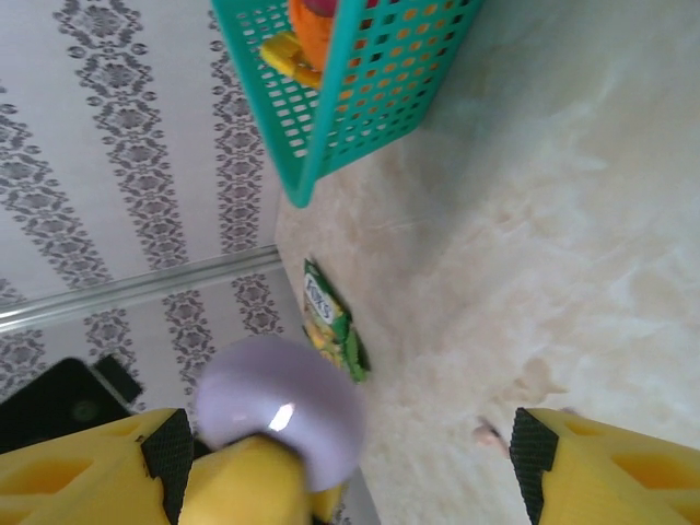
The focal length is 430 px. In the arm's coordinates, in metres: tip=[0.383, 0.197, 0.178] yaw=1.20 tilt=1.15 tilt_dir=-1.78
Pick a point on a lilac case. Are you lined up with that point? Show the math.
Lilac case: at (279, 406)
Going straight down, the gripper lands: right of the picture
Error right in the picture ~ -0.016 m
Error up in the picture ~ -0.004 m
Picture right, in the arm's axes = (cos(yaw), sin(yaw)) = (cos(1.20), sin(1.20)) = (0.362, 0.932)
Picture up, in the arm's axes = (-sin(yaw), cos(yaw)) = (-0.932, 0.362)
Move = error right * picture right + error up * picture up = -0.016 * (0.362, 0.932) + (-0.004) * (-0.932, 0.362) = (-0.002, -0.016) m
New position = tip + move = (0.383, 0.197) + (-0.002, -0.016) = (0.381, 0.181) m
Length of the move = sqrt((-0.002)**2 + (-0.016)**2) = 0.016 m
Lined up (within 0.02 m)? 0.016 < 0.02, so yes
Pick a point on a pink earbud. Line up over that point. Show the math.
Pink earbud: at (487, 434)
Going straight down, the gripper lands: right of the picture
Error right in the picture ~ -0.086 m
Error up in the picture ~ -0.214 m
Picture right, in the arm's axes = (cos(yaw), sin(yaw)) = (cos(1.20), sin(1.20)) = (0.362, 0.932)
Picture up, in the arm's axes = (-sin(yaw), cos(yaw)) = (-0.932, 0.362)
Move = error right * picture right + error up * picture up = -0.086 * (0.362, 0.932) + (-0.214) * (-0.932, 0.362) = (0.168, -0.158) m
New position = tip + move = (0.383, 0.197) + (0.168, -0.158) = (0.551, 0.039) m
Length of the move = sqrt(0.168**2 + (-0.158)**2) = 0.231 m
Lined up before the move (within 0.02 m)? 0.231 >= 0.02, so no
